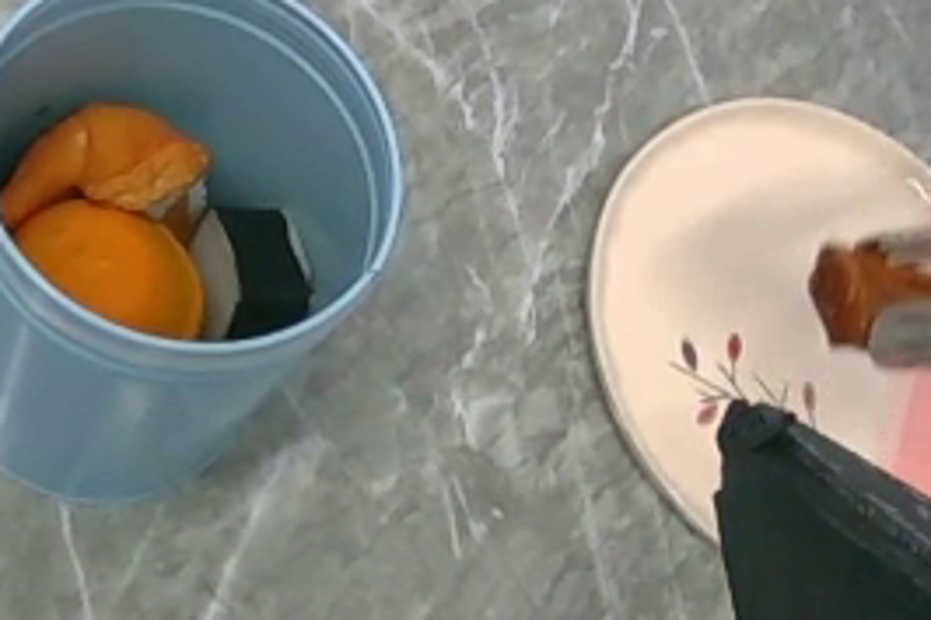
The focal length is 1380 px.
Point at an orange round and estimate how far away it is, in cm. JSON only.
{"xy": [120, 264], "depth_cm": 36.4}
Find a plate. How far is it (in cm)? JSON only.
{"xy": [719, 211], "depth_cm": 55.9}
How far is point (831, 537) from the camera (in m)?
0.112
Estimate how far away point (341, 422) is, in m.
0.482
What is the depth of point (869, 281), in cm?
41.9
